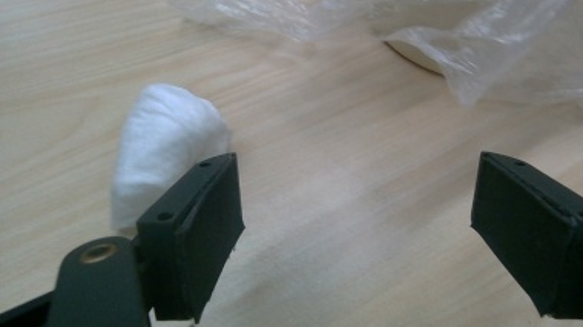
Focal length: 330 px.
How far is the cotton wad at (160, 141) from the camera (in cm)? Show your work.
True span ≈ 4.8 cm
Opposite edges: (110, 185), (208, 100)
Span in the image = √((208 - 110)² + (185 - 100)²) = 130 px
Depth = focal length · true span / span in the image = 330 · 4.8 / 130 = 12.2 cm
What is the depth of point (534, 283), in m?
0.075
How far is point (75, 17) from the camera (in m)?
0.198
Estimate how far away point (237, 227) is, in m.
0.097
